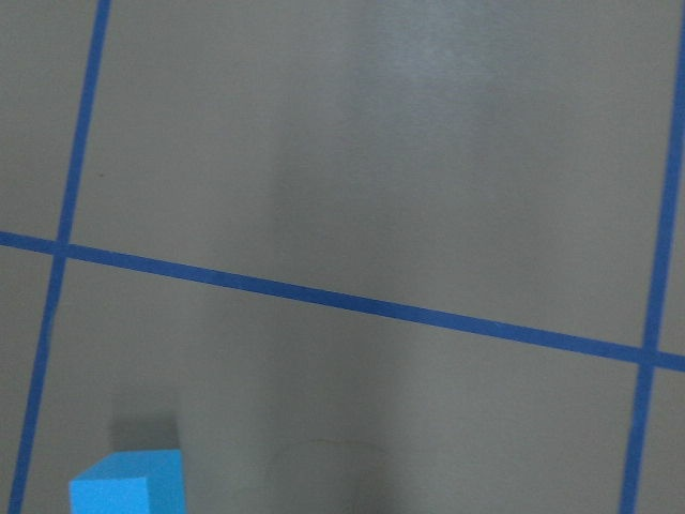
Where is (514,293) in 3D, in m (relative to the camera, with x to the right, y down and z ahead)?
(0.114, 0.026, 0.329)

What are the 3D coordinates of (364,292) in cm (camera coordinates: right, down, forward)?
(1.5, 2.6, 33.7)

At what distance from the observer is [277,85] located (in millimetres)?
346

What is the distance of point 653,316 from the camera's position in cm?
32.1

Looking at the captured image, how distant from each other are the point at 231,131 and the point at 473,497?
0.299 metres

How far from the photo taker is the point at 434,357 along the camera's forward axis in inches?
13.07

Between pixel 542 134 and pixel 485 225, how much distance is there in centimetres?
7.1

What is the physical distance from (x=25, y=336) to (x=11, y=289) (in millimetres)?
36

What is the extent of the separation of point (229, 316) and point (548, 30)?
0.291 metres

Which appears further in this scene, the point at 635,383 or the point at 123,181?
the point at 123,181

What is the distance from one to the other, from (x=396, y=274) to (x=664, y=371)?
0.184 meters

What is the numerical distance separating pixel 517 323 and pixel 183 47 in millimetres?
302

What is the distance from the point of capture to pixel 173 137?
35.1cm

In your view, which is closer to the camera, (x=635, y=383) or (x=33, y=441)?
(x=635, y=383)

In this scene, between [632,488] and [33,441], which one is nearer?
[632,488]

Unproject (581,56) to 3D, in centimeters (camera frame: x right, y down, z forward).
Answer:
(16.0, -13.3, 32.9)

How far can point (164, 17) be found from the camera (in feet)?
1.164

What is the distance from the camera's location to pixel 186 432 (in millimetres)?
344

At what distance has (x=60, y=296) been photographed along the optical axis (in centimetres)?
35.5

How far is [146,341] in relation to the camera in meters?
0.348

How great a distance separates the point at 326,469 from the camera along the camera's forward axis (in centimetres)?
33.6
